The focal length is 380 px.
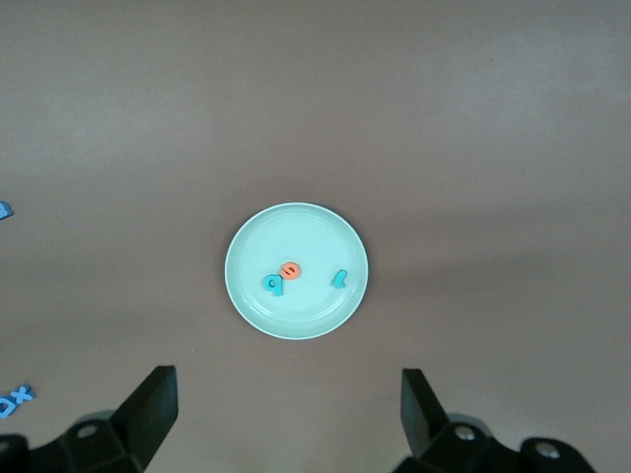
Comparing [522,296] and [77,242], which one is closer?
[77,242]

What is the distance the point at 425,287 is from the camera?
568 mm

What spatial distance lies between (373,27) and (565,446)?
1.683ft

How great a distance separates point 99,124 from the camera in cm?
50.1

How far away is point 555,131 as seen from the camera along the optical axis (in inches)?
20.82

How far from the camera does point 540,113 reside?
1.716 ft

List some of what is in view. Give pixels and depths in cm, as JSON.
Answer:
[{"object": "green plate", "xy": [256, 246], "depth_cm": 53.9}]

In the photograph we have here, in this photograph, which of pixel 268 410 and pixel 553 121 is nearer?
pixel 553 121

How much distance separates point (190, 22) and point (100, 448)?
51.6 cm

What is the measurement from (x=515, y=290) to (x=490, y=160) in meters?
0.20

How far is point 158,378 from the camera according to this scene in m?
0.14

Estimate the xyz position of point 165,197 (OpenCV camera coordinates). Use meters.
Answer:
(-0.211, -0.056, 0.524)

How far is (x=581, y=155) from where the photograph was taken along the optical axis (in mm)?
537

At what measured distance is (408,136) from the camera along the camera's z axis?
1.713ft

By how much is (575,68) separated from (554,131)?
0.09 meters

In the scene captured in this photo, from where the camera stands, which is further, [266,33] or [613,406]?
[613,406]

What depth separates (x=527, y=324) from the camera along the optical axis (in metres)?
0.59

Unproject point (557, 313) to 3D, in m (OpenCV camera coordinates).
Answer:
(0.372, 0.118, 0.587)
